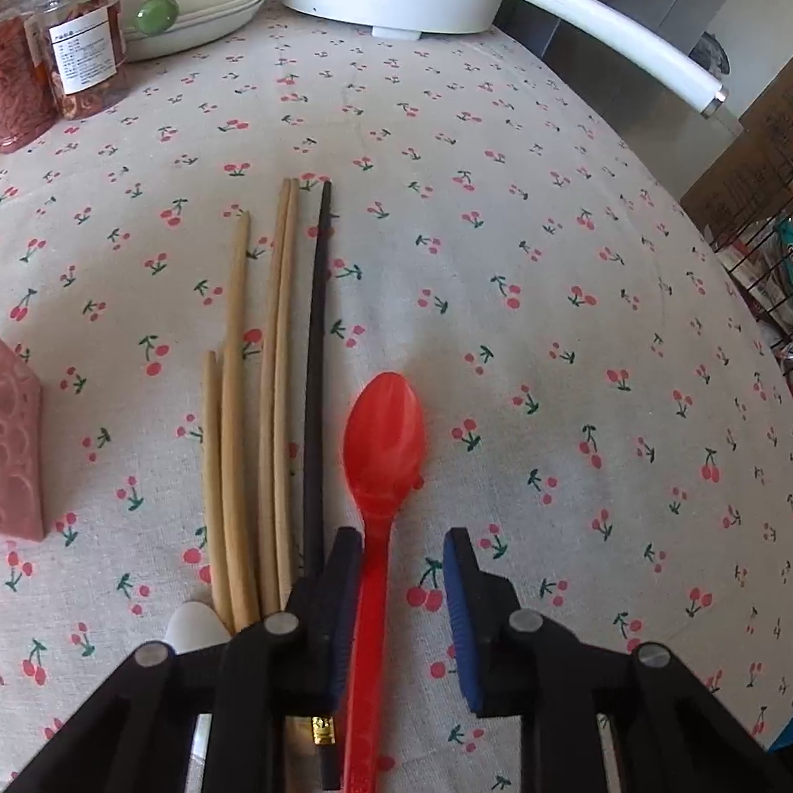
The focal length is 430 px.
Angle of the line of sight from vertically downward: 25°
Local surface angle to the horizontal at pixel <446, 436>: 0°
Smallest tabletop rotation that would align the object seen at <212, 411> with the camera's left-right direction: 81°
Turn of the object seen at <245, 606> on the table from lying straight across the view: 82°
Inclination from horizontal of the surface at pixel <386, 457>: 8°
